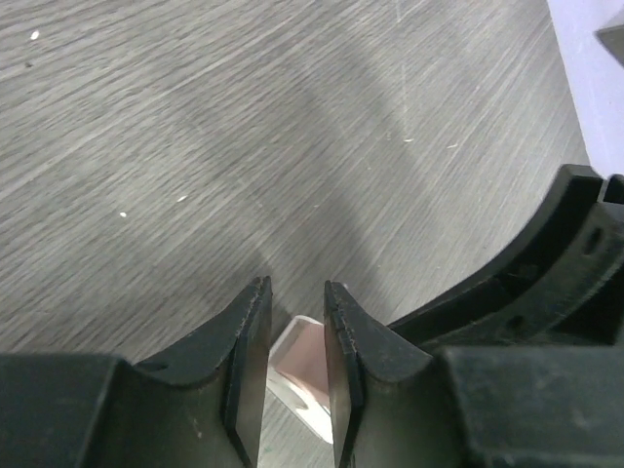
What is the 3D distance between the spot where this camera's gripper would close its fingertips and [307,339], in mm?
33

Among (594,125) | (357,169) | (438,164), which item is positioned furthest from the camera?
(594,125)

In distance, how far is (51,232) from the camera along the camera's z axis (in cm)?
12.1

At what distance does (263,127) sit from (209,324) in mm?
100

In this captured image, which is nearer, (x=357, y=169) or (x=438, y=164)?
(x=357, y=169)

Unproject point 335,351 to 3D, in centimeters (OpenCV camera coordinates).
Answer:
(0.5, 2.5, 8.9)

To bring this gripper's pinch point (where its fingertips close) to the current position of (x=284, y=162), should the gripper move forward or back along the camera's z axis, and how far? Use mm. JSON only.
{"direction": "forward", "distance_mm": 32}

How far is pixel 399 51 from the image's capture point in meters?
0.239

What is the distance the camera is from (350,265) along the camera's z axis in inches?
8.11

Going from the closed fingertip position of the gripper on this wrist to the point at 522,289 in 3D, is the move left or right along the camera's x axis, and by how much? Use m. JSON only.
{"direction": "right", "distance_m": 0.083}

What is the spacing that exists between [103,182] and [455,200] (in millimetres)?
214

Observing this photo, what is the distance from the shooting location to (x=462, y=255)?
0.278 meters

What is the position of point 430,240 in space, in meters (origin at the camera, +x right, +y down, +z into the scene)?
(0.071, 0.004, 0.253)

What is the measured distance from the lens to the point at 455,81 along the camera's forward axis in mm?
281

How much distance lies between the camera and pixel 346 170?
0.207 metres

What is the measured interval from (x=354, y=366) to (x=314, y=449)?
0.444 feet

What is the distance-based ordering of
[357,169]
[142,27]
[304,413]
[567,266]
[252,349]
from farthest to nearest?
[357,169] → [304,413] → [142,27] → [567,266] → [252,349]

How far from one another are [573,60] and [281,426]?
460mm

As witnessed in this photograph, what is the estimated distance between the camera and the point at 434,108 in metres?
0.262

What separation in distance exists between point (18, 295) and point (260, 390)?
0.241 feet

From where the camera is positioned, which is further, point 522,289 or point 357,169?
point 357,169

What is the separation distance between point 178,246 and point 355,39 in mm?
141

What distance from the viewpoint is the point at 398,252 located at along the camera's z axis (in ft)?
0.760

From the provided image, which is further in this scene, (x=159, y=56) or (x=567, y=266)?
(x=159, y=56)

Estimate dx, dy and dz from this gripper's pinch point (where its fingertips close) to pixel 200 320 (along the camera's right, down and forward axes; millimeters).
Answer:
(-35, 13, 3)

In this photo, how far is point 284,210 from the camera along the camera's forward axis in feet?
0.591

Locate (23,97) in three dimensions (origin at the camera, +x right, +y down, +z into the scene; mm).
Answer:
(-82, -39, 118)
